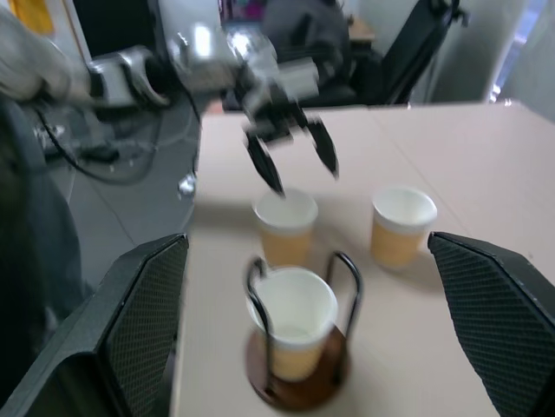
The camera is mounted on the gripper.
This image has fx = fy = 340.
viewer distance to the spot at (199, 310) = 15.0 inches
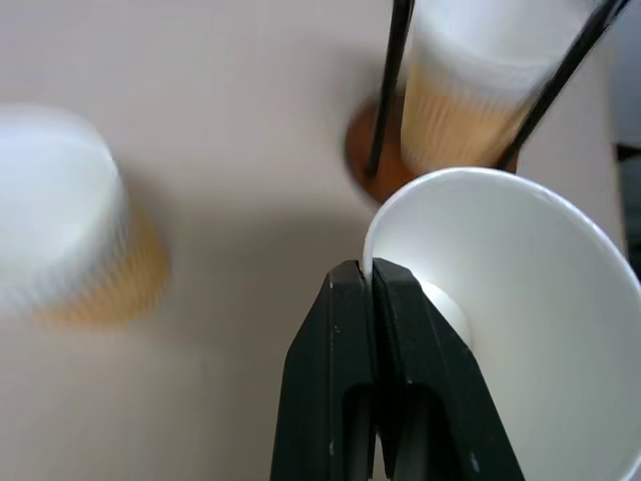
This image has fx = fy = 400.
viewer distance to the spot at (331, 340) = 2.5 inches
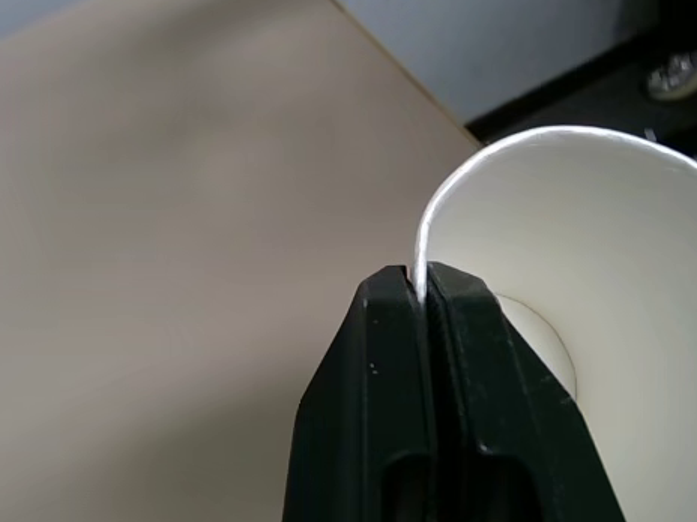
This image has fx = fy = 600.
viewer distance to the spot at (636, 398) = 5.2 inches
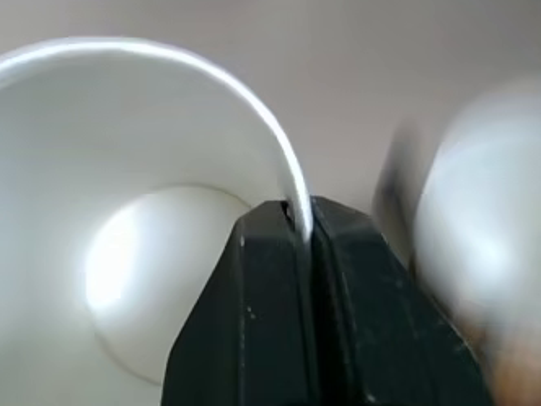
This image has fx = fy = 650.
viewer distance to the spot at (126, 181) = 5.5 inches
